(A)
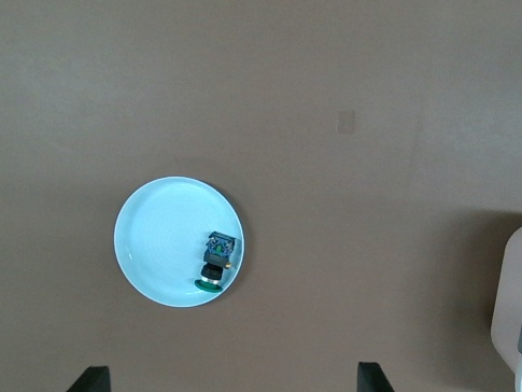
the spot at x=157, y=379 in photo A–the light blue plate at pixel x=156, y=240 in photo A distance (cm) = 21.5
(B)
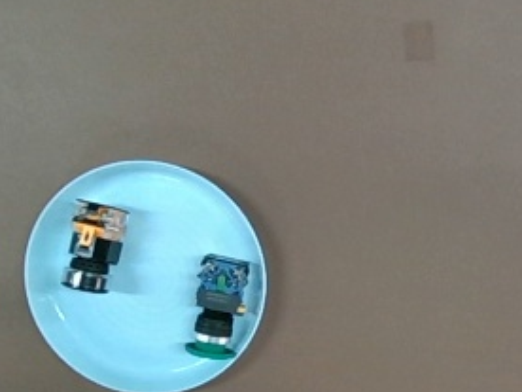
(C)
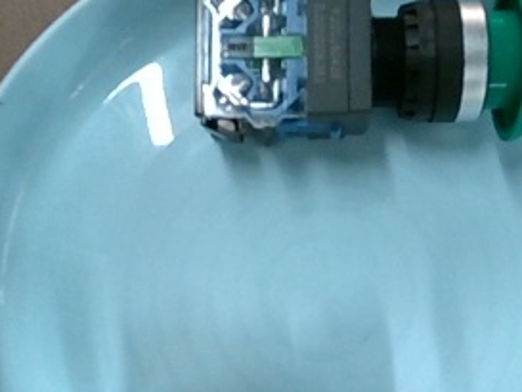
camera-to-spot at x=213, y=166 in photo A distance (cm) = 57.9
